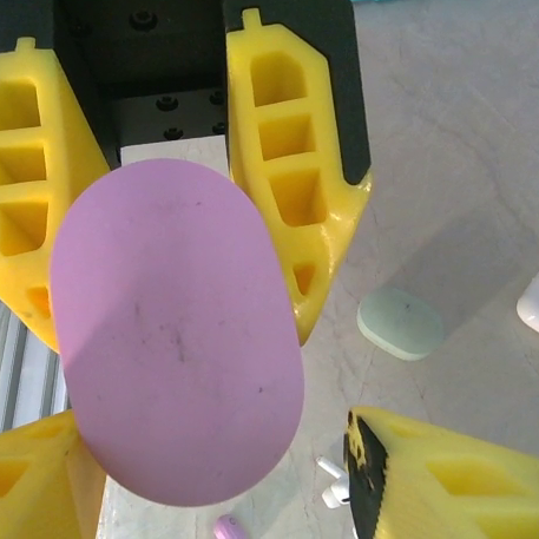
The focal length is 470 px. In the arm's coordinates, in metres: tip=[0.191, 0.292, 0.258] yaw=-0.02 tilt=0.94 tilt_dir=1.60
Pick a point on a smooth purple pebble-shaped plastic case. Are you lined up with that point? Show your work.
Smooth purple pebble-shaped plastic case: pixel (176, 327)
Going straight down, the gripper lands at: (227, 432)
Error right in the picture ≈ -0.006 m
Error up in the picture ≈ 0.012 m
Picture right, in the arm's axes = (cos(yaw), sin(yaw)) = (cos(-0.02), sin(-0.02)) = (1.000, -0.020)
Picture up, in the arm's axes = (-sin(yaw), cos(yaw)) = (0.020, 1.000)
Move = error right × picture right + error up × picture up = -0.006 × (1.000, -0.020) + 0.012 × (0.020, 1.000) = (-0.006, 0.012) m
New position = tip + move = (0.191, 0.292) + (-0.006, 0.012) = (0.185, 0.304) m
Length of the move = √((-0.006)² + 0.012²) = 0.013 m
Lined up (within 0.02 m)? 0.013 < 0.02, so yes
